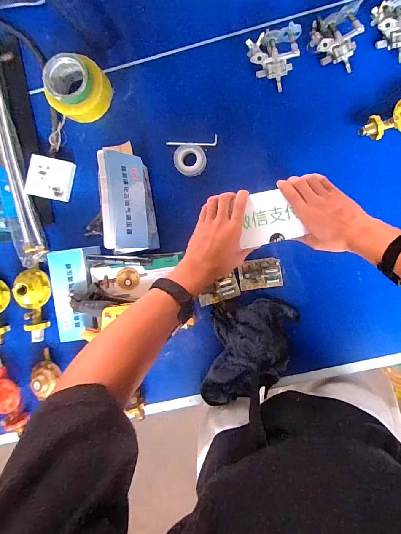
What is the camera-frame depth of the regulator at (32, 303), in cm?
66.1
